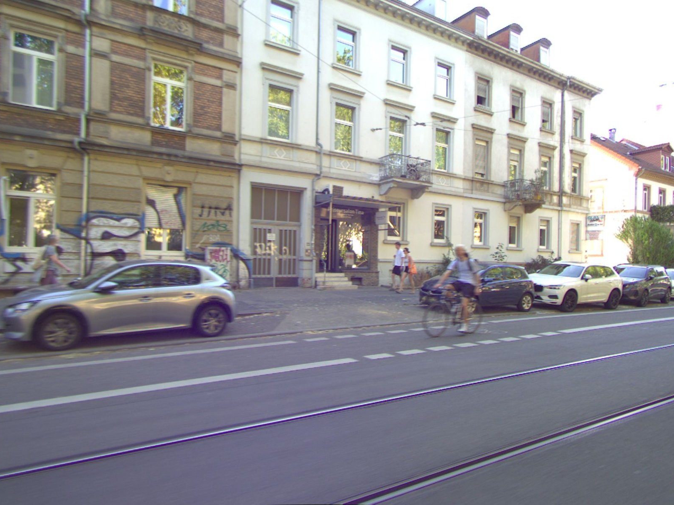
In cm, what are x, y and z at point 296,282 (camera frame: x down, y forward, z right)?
(112, 1622, -158)

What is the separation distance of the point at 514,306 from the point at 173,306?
10731 millimetres

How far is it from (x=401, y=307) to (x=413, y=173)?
827 centimetres

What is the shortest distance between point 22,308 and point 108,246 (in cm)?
647

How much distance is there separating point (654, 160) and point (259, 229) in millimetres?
34916

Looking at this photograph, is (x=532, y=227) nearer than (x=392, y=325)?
No

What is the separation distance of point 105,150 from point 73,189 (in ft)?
4.80

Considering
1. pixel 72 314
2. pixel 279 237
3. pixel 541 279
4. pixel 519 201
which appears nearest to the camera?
pixel 72 314

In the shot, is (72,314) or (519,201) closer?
(72,314)

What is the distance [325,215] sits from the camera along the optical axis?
17.0m

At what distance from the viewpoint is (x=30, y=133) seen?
37.2 feet

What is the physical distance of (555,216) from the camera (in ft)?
85.8

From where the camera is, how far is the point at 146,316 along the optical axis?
7.41 metres

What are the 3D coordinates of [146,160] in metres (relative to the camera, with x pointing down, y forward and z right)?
(-2.80, 13.00, -6.07)

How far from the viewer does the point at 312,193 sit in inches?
644

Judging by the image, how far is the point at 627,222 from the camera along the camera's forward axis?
30921mm

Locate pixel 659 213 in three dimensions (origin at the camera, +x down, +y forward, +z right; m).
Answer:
(-2.83, 32.21, 24.23)

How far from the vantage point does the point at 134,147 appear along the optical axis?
12.6 m

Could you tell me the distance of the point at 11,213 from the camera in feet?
46.6

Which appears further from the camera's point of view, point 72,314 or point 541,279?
point 541,279

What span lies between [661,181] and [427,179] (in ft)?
89.2

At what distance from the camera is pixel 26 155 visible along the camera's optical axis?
11.3 metres

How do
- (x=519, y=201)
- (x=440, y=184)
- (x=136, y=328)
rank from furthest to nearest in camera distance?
(x=519, y=201), (x=440, y=184), (x=136, y=328)
